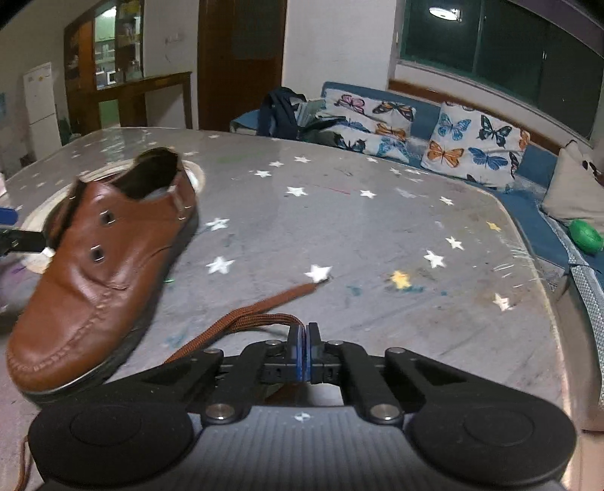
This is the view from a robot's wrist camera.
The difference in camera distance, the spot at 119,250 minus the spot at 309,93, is -163 centimeters.
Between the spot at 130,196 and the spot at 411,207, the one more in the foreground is the spot at 130,196.
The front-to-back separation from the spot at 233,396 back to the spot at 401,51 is 174 centimeters.
